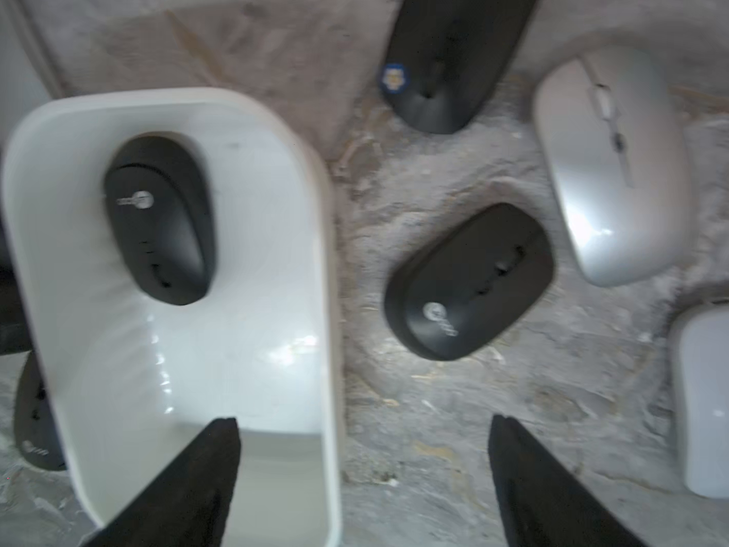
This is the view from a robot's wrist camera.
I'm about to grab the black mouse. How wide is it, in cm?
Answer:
The span of the black mouse from edge to edge is 6.1 cm.
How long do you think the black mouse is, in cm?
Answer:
The real-world length of the black mouse comes to approximately 9.6 cm.
